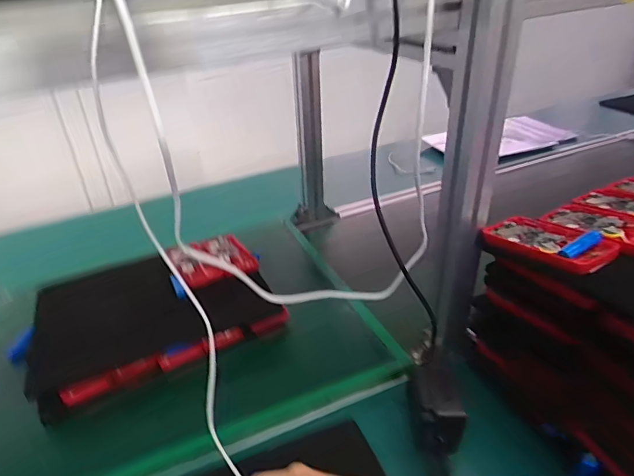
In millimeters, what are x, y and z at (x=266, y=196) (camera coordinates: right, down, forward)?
(-108, -89, 956)

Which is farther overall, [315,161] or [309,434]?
[315,161]

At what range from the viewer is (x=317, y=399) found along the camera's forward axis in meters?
0.603

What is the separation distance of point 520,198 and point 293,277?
107.5 cm

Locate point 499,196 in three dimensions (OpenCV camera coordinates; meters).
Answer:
(0.620, -0.143, 1.558)

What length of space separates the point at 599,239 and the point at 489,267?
0.115 m

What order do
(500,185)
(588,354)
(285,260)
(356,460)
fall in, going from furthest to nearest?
(500,185) → (285,260) → (356,460) → (588,354)

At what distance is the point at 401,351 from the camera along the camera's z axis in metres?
0.641

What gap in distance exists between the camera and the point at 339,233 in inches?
40.75

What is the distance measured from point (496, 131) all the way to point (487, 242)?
0.130 meters

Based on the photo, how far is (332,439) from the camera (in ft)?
1.756

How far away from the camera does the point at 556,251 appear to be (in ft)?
1.521

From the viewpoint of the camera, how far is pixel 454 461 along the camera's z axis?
1.756 feet

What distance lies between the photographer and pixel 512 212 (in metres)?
1.610

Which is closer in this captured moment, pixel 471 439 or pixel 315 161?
pixel 471 439

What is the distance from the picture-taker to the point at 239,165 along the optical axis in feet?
5.611

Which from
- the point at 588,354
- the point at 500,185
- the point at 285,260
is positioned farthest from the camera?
the point at 500,185

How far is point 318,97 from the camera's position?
0.860 m

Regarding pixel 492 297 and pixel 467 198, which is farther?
pixel 492 297

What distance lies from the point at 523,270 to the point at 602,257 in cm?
7.4

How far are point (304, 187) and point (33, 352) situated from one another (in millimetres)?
567

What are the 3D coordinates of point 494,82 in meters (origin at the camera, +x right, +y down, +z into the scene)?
(0.171, -0.150, 0.440)

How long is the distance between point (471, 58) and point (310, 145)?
485 millimetres
